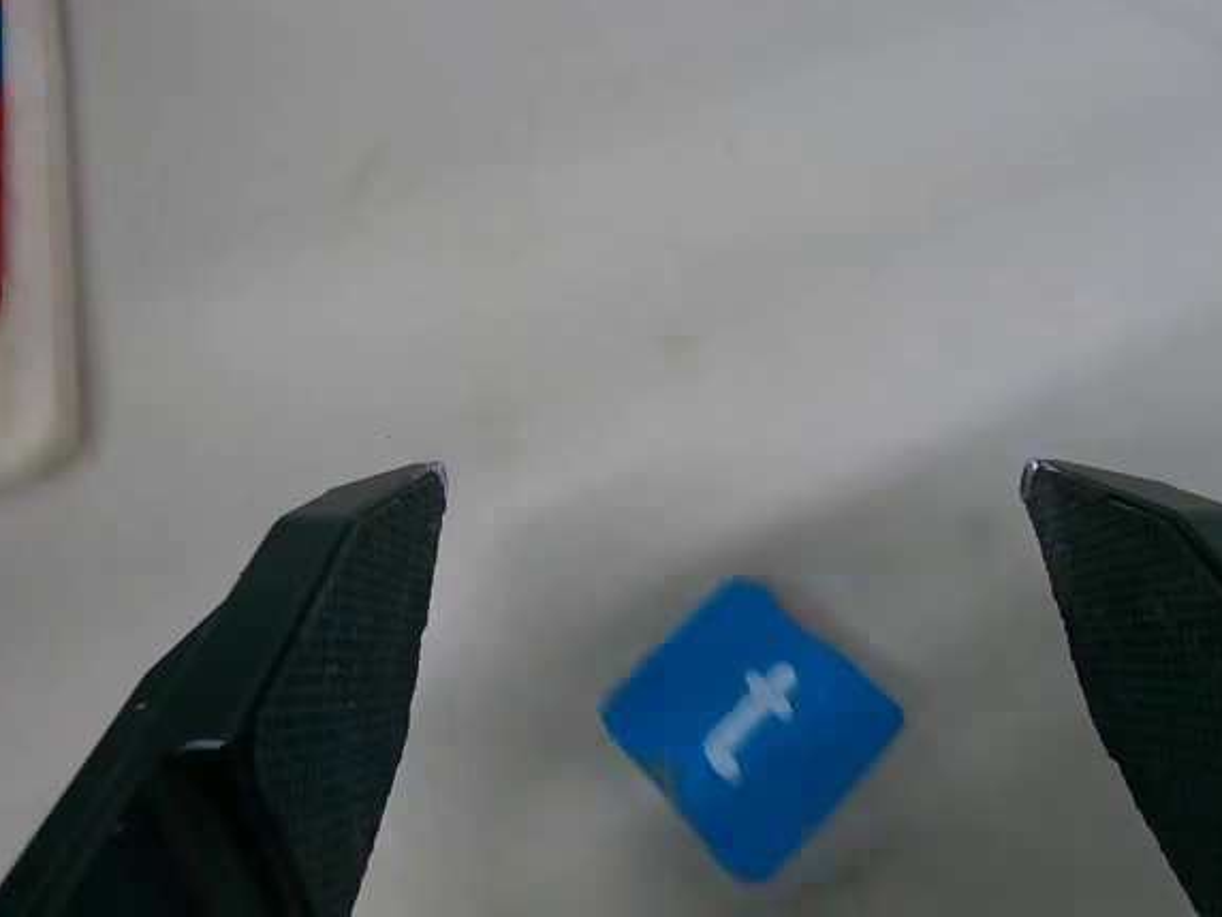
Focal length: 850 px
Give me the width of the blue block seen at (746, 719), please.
2.9 cm
